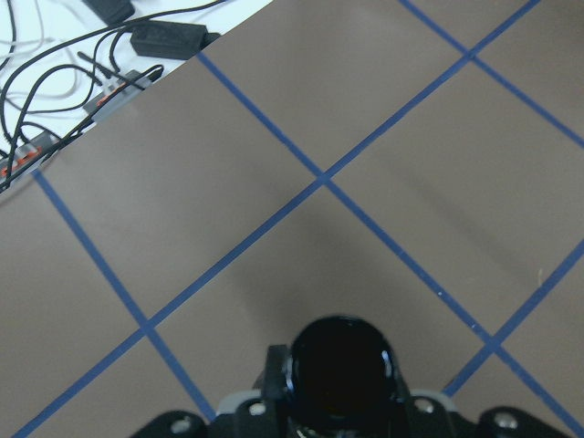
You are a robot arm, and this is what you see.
<question>please estimate depth for the spot at (491, 85)</question>
<answer>Looks like 508 millimetres.</answer>
<question>I want to know how far the spot at (362, 311) is from the spot at (534, 417).</question>
<answer>That's roughly 320 millimetres.</answer>
<question>Along the viewing direction, how far away is the spot at (534, 417)?</question>
<answer>I'd say 106 millimetres.</answer>
<question>For the spot at (340, 253) and the spot at (349, 94), which is farther from the camera?</question>
<answer>The spot at (349, 94), it's more distant.</answer>
<question>Estimate how far from the lens the spot at (15, 219) is.</question>
<answer>That's 476 millimetres.</answer>
<question>Depth estimate for the spot at (384, 181), please.</question>
<answer>It's about 471 millimetres away.</answer>
<question>What's the depth of the spot at (362, 311) in this frame?</question>
<answer>It's 423 millimetres away.</answer>
